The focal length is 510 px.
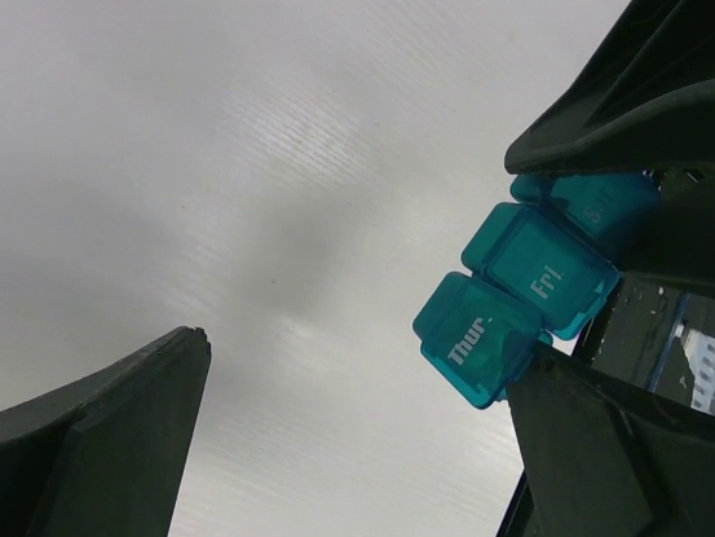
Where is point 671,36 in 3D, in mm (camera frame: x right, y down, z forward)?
(71, -52, 113)

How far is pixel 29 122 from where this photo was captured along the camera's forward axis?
22.2cm

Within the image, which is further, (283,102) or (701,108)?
(283,102)

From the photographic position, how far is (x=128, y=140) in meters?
0.24

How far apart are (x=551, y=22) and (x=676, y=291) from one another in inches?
8.43

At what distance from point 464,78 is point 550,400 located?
0.796ft

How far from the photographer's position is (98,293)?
0.23m

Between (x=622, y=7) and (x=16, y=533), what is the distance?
16.94 inches

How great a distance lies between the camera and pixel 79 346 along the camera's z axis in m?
0.23

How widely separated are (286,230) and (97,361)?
10.8 centimetres

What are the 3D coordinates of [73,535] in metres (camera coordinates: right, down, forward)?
(-0.046, 0.043, 0.080)

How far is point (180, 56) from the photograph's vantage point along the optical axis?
9.68 inches

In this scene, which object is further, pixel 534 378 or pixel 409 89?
pixel 409 89

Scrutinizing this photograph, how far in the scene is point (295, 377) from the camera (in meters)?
0.27

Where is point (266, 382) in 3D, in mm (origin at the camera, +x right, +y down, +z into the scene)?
(-46, 58, 260)

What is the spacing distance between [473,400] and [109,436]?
9.7 centimetres

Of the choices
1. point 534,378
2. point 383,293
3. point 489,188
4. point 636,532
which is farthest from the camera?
point 489,188

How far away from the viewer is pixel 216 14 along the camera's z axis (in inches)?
9.93

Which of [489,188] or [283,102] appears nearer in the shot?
[283,102]

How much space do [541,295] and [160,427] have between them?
0.11 metres

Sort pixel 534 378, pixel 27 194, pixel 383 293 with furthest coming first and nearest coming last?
pixel 383 293, pixel 27 194, pixel 534 378

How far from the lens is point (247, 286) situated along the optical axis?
25.7cm

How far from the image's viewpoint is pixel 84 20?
231 mm
